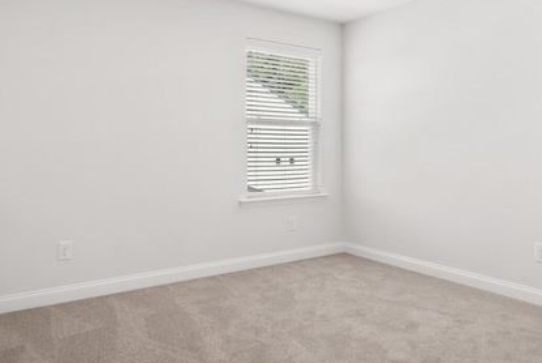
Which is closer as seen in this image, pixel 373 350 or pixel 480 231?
pixel 373 350

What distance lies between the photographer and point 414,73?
4000 mm

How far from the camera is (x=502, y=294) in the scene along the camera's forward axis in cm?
338

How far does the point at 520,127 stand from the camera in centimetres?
323

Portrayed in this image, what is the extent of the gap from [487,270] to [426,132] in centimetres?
125

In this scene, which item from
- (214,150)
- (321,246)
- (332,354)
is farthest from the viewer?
(321,246)

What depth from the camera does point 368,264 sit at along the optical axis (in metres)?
4.32

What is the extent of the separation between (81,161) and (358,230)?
8.92 ft

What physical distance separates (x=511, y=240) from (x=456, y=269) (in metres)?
0.55

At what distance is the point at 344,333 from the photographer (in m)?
2.70

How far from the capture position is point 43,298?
326 centimetres

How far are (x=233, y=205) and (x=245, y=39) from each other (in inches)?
59.4

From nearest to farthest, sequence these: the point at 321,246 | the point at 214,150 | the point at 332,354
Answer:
the point at 332,354 → the point at 214,150 → the point at 321,246

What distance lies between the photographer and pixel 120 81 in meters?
3.50

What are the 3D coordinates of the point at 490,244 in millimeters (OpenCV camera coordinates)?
(1714, 490, 3476)

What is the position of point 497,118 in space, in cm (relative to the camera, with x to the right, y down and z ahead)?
(174, -49, 338)

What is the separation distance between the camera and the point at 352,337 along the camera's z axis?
8.66 ft

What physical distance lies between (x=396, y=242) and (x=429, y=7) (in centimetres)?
215

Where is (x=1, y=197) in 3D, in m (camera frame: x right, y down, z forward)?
(-1.79, 0.10, 3.12)

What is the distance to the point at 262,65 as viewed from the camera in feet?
13.9

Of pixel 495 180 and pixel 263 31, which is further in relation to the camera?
pixel 263 31

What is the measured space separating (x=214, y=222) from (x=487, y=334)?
230 cm
